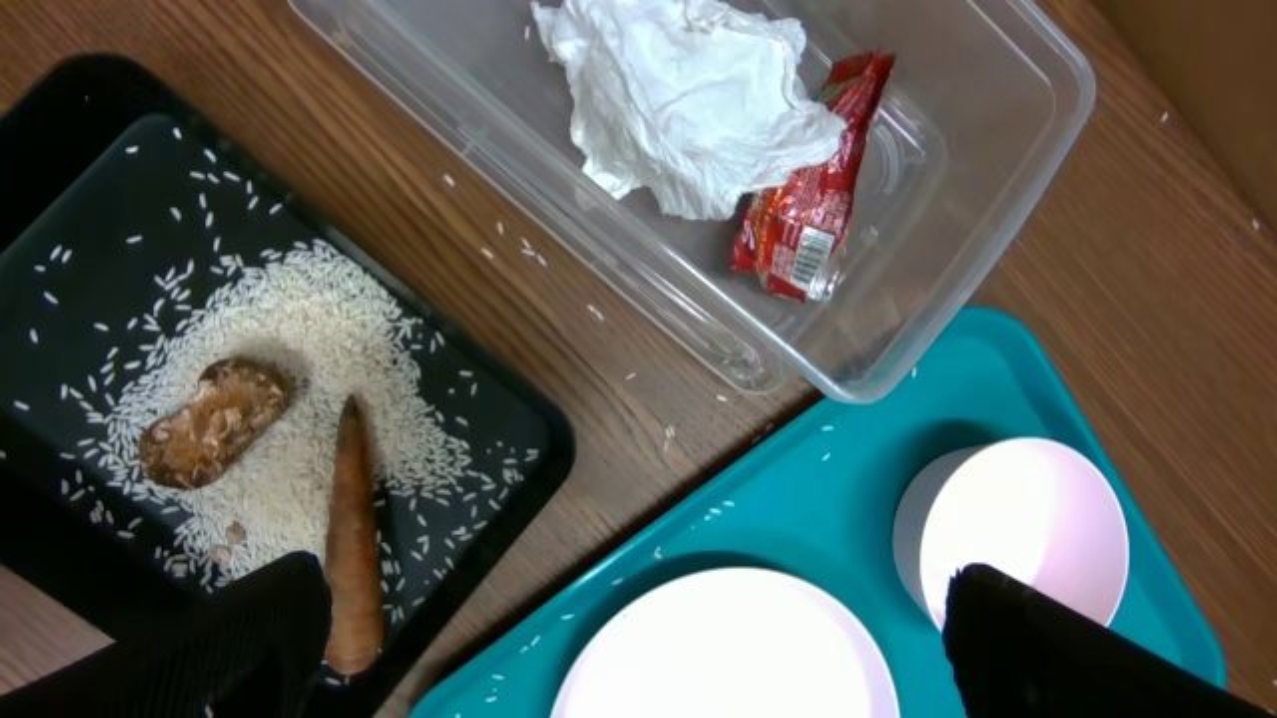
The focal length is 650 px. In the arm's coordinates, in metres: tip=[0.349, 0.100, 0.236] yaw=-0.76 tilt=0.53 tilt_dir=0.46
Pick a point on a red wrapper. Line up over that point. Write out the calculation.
Red wrapper: pixel (791, 236)
Where the gripper would land: (544, 443)
Offset right in the image ≈ 0.122 m
Offset up in the image ≈ 0.108 m
Image right, in the arm's axes = (cos(yaw), sin(yaw)) = (cos(-0.76), sin(-0.76)) = (0.725, -0.689)
Image up, in the arm's axes = (-sin(yaw), cos(yaw)) = (0.689, 0.725)
Move = offset right × image right + offset up × image up = 0.122 × (0.725, -0.689) + 0.108 × (0.689, 0.725) = (0.163, -0.006) m
Goal = tip + move = (0.349, 0.100) + (0.163, -0.006) = (0.512, 0.094) m
Length of the move = √(0.163² + (-0.006)²) = 0.163 m
Lined up already (within 0.02 m)? 0.163 ≥ 0.02, so no
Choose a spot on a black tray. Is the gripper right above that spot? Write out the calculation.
Black tray: pixel (86, 196)
Where the gripper would land: (544, 443)
Offset right in the image ≈ -0.209 m
Offset up in the image ≈ 0.112 m
Image right, in the arm's axes = (cos(yaw), sin(yaw)) = (cos(-0.76), sin(-0.76)) = (0.725, -0.689)
Image up, in the arm's axes = (-sin(yaw), cos(yaw)) = (0.689, 0.725)
Move = offset right × image right + offset up × image up = -0.209 × (0.725, -0.689) + 0.112 × (0.689, 0.725) = (-0.074, 0.225) m
Goal = tip + move = (0.349, 0.100) + (-0.074, 0.225) = (0.275, 0.325) m
Length of the move = √((-0.074)² + 0.225²) = 0.237 m
Lined up (within 0.02 m)? 0.237 ≥ 0.02, so no
